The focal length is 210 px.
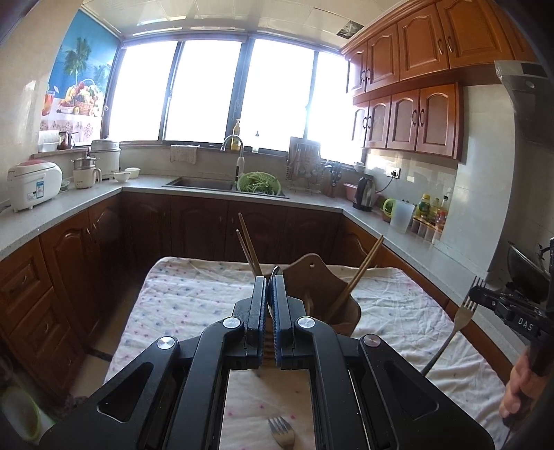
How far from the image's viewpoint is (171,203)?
1184 mm

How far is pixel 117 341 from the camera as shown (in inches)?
33.49

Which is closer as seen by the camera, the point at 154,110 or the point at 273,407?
the point at 273,407

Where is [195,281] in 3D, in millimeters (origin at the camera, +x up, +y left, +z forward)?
(-132, 172, 485)

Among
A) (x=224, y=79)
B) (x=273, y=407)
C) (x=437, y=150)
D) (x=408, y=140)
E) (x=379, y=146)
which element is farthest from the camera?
(x=224, y=79)

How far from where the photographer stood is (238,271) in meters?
0.541

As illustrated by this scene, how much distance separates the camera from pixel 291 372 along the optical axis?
11.26 inches

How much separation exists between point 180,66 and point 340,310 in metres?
2.242

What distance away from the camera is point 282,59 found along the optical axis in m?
1.570

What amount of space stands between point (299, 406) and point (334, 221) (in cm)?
121.3

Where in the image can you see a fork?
[465,311]

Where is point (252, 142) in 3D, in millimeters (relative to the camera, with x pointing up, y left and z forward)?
(718, 119, 1724)

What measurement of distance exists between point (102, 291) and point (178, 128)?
4.941 feet

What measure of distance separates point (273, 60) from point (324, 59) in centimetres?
53.0

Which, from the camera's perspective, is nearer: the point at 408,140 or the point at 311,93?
the point at 408,140

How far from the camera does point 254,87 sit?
164.9 cm

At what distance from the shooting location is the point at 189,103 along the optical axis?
1638 mm

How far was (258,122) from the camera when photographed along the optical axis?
175.4cm
